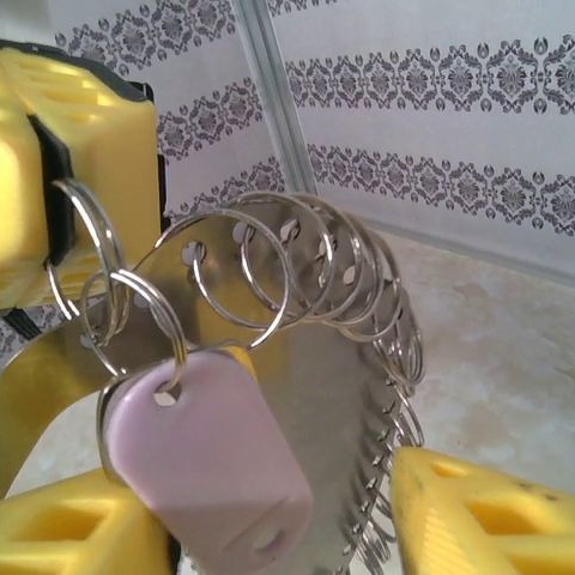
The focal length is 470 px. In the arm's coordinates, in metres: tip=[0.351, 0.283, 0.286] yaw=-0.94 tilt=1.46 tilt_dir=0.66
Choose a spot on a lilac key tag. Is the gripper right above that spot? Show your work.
Lilac key tag: at (199, 448)
Spot straight below the gripper: (289, 470)
Error right in the image ≈ -0.006 m
Error up in the image ≈ -0.013 m (as if seen from straight overhead; perspective puts the point's pixel above the landing spot)
Image right, in the arm's axes = (cos(yaw), sin(yaw)) = (cos(-0.94), sin(-0.94)) = (0.590, -0.808)
Image up, in the arm's axes = (-sin(yaw), cos(yaw)) = (0.808, 0.590)
Move = error right × image right + error up × image up = -0.006 × (0.590, -0.808) + (-0.013) × (0.808, 0.590) = (-0.014, -0.003) m
Target = tip + move = (0.351, 0.283) + (-0.014, -0.003) = (0.337, 0.280) m
Length of the move = √((-0.014)² + (-0.003)²) = 0.014 m
Lined up (within 0.02 m)? 0.014 < 0.02, so yes
